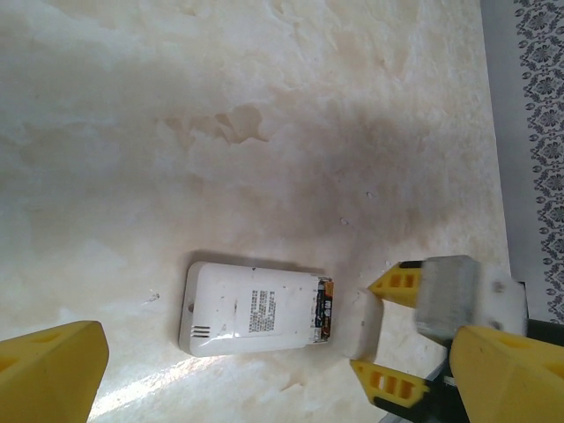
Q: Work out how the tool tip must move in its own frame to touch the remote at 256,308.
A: Left: 0.014 metres, down: 0.076 metres and forward: 0.099 metres.
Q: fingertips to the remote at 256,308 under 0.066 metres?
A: No.
